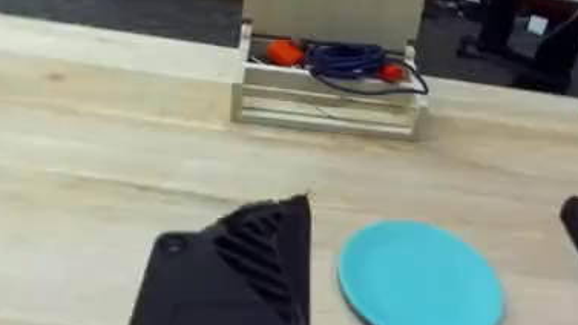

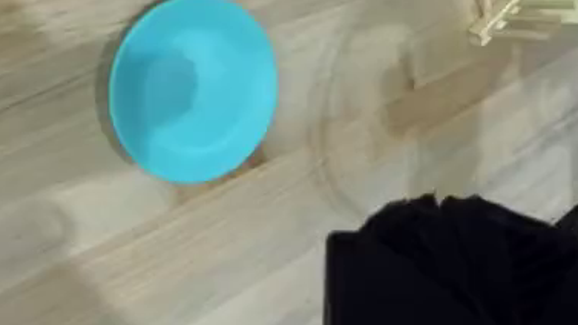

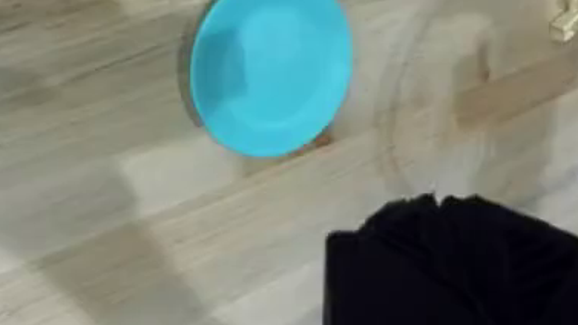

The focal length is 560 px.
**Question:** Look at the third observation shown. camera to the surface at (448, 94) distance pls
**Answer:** It's about 45.0cm away.

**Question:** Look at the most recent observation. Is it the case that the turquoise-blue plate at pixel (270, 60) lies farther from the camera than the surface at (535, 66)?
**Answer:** No

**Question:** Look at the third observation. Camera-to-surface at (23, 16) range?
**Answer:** It's 27.3cm away.

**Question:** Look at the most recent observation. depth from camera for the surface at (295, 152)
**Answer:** About 38.7cm.

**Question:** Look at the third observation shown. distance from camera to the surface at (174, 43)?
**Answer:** I'd estimate 31.6cm.

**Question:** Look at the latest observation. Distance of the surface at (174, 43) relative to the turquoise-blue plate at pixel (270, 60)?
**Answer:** Looks like 6.1cm.

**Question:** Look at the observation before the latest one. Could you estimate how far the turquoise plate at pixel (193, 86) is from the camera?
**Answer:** Looks like 34.4cm.

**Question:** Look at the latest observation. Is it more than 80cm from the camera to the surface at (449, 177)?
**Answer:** No

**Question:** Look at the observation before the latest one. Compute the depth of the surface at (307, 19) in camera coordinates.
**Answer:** 39.1cm.

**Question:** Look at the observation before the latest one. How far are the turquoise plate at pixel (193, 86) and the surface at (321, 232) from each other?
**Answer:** 17.5cm or so.

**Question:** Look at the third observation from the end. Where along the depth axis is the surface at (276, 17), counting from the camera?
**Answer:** Its depth is about 58.6cm.

